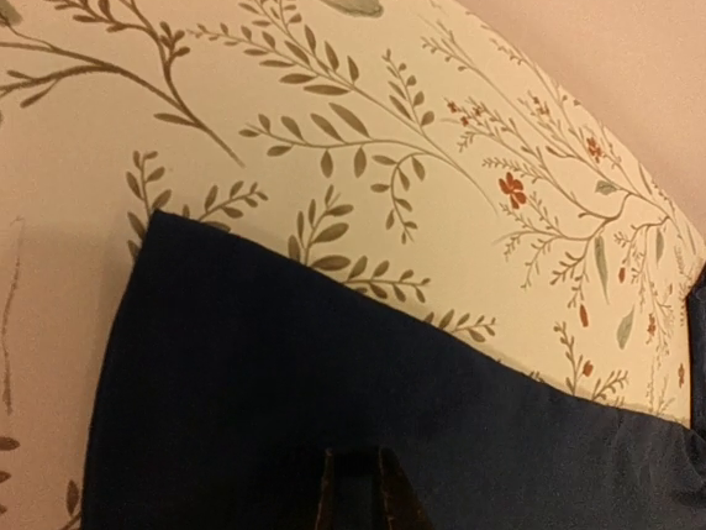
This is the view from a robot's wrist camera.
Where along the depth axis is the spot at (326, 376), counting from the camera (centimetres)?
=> Roughly 10.1 cm.
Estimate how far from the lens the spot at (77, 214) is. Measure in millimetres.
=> Close to 81 mm.
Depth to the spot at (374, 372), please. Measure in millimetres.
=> Roughly 107 mm.
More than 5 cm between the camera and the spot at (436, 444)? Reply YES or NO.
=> YES.
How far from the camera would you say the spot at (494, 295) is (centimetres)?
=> It's 13.8 cm away.
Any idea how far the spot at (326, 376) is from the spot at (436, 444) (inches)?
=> roughly 1.6 in
